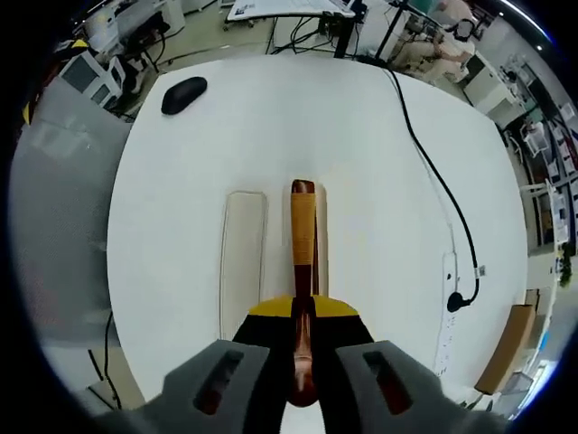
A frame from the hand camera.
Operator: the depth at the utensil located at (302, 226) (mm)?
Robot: Maybe 115 millimetres.
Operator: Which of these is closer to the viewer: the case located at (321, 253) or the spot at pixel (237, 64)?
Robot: Going with the case located at (321, 253).
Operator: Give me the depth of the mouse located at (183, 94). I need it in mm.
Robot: I'd say 253 millimetres.
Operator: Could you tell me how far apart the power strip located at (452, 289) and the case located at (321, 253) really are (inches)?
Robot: Straight line: 10.3 inches.
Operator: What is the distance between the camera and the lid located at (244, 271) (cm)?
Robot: The lid located at (244, 271) sits about 21.8 centimetres away.
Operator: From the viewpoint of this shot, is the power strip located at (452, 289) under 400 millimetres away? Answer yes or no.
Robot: yes
